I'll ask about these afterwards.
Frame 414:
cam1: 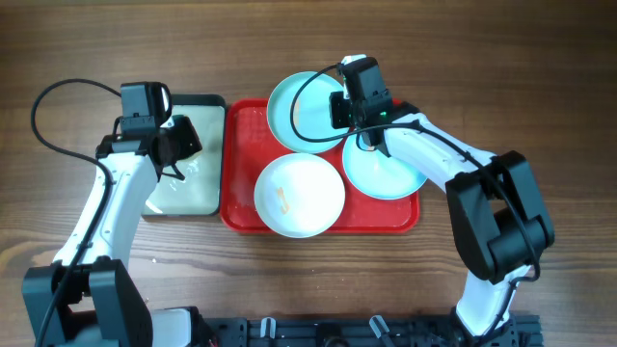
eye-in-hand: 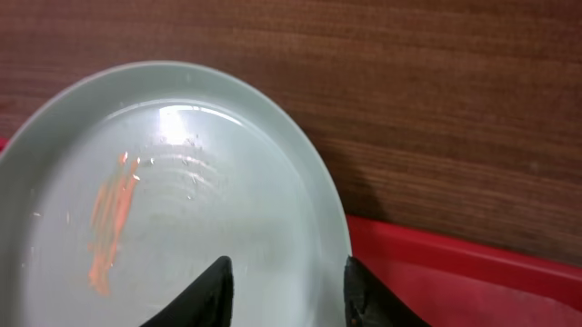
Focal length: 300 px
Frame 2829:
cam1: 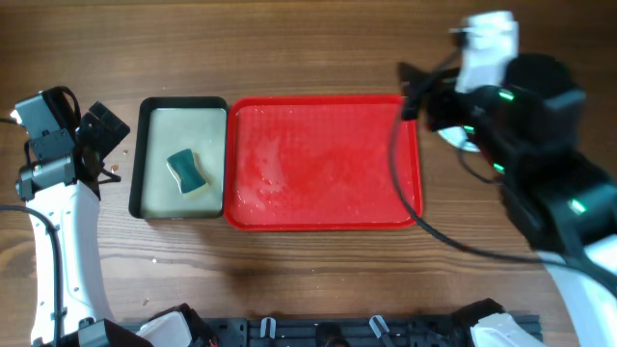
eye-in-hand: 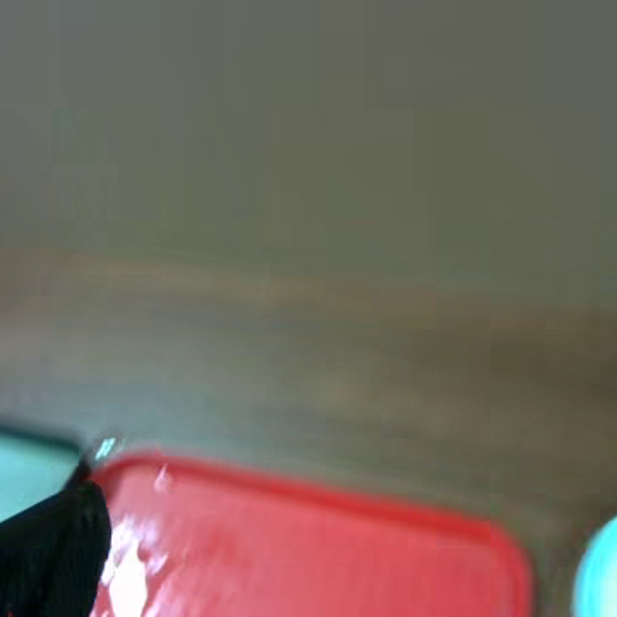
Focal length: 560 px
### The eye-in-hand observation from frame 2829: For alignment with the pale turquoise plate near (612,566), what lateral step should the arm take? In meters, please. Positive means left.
-0.182

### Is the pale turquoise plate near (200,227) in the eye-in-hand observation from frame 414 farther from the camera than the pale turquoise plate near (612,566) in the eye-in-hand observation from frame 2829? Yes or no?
No.

